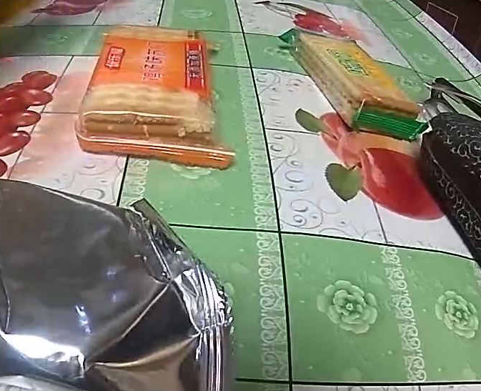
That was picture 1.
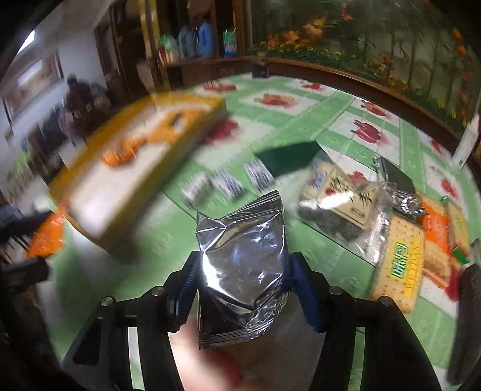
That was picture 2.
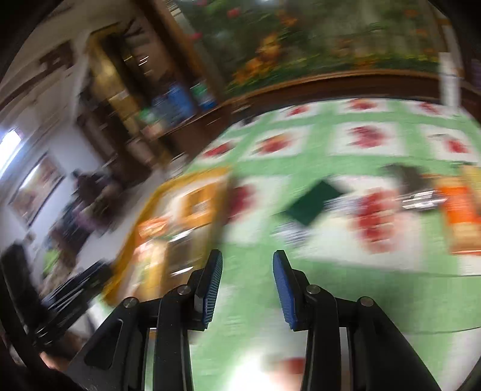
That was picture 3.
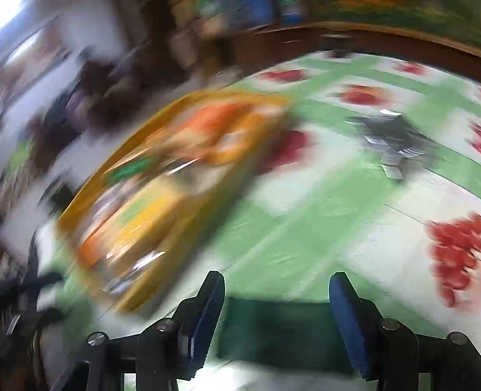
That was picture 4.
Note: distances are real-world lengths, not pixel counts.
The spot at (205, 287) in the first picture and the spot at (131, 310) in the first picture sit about 2.3cm from each other.
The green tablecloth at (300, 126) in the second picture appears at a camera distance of 27.7cm.
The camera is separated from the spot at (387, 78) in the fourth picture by 36.0cm.
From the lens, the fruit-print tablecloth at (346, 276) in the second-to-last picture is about 15.1cm away.
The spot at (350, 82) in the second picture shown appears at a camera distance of 78.4cm.
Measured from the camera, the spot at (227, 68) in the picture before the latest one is 113.7cm away.
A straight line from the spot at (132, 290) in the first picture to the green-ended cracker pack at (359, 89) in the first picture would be 17.0cm long.
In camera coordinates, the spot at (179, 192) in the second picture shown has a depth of 19.8cm.
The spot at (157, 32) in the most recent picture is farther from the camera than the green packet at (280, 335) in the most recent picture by 284.6cm.
